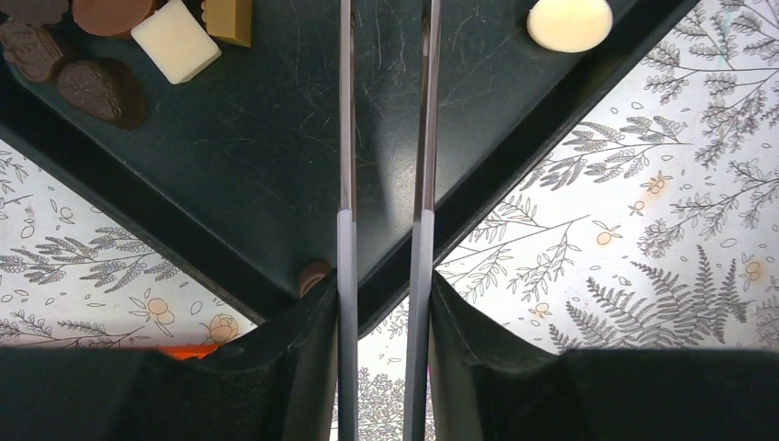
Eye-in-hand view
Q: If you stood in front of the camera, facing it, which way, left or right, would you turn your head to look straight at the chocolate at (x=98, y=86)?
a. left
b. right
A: b.
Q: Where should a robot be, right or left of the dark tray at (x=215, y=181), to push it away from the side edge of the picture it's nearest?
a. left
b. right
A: a.
